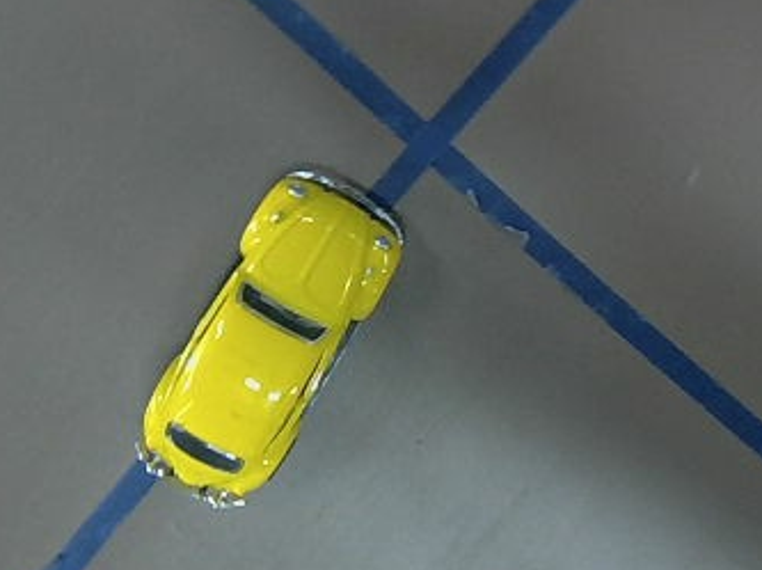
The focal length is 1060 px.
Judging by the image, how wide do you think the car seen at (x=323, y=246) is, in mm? I'd say 40 mm.
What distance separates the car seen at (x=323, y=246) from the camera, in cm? 31.3 cm, roughly.
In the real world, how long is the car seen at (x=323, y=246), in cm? It's about 10.6 cm long.
